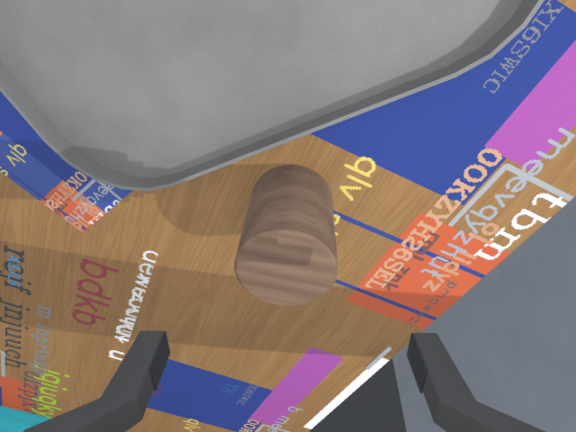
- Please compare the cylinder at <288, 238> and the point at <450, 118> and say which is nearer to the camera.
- the cylinder at <288, 238>
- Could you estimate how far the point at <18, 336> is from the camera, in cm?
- 32.2 centimetres
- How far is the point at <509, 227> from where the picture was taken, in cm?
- 22.4 centimetres
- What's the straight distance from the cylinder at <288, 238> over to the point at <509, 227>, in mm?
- 151 millimetres
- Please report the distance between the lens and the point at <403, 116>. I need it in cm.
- 18.8 centimetres
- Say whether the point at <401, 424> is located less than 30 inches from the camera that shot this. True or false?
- false
